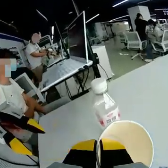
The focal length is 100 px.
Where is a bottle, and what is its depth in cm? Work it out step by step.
Pixel: (105, 108)
Edge pixels: (93, 106), (111, 97)
Span in the image = √((111 - 93)² + (106 - 97)²) = 20 px
Real span ≈ 4.4 cm
Depth = focal length × real span / span in the image = 100 × 4.4 / 20 = 22.0 cm
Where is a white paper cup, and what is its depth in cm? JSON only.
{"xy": [125, 138], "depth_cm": 11.4}
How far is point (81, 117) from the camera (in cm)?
37.5
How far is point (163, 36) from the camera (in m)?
1.818
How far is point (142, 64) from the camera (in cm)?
240.7
